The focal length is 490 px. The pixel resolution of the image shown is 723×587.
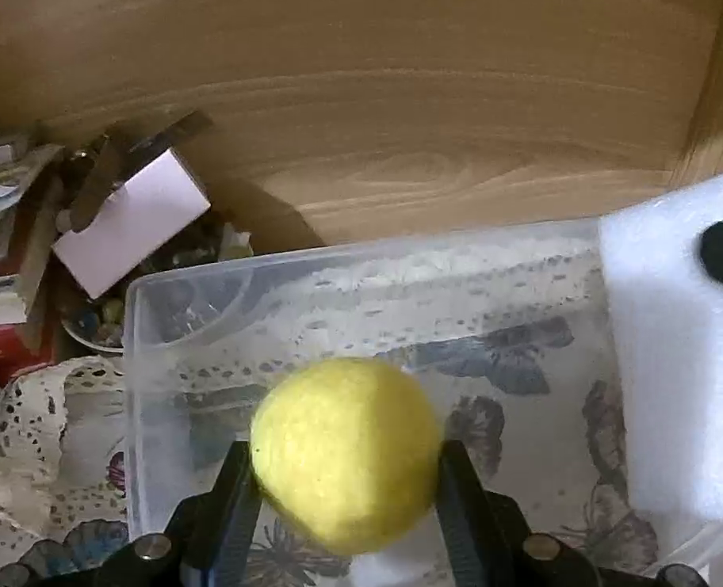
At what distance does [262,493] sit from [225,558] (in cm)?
2.9

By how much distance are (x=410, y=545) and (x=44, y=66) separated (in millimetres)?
290

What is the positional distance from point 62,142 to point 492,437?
27.4 centimetres

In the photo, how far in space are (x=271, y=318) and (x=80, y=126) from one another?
15.2 cm

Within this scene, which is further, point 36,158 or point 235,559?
point 36,158

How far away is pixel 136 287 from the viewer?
0.554 feet

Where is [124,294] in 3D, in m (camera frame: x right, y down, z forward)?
(-0.113, -0.001, 0.212)

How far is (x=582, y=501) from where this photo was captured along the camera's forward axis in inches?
7.53

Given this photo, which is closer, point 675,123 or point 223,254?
point 223,254

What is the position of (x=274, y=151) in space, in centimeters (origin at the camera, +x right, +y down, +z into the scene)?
(-5.1, -8.6, 28.0)

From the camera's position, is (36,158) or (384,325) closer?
(36,158)

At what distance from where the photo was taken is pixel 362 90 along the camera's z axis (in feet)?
0.895

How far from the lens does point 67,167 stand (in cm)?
20.2

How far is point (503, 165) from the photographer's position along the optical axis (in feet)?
1.124

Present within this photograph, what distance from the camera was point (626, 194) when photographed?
0.404m

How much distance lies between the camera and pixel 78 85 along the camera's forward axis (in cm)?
21.0

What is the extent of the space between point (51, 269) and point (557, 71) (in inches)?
13.23

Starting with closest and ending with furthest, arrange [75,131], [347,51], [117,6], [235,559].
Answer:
[235,559] < [117,6] < [75,131] < [347,51]

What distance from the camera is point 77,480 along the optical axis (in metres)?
0.175

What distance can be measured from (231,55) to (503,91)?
0.179 meters

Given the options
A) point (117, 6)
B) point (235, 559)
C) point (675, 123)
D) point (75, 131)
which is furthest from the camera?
point (675, 123)

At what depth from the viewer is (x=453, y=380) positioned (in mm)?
238

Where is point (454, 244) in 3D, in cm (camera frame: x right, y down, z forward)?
(3.9, -2.1, 20.1)
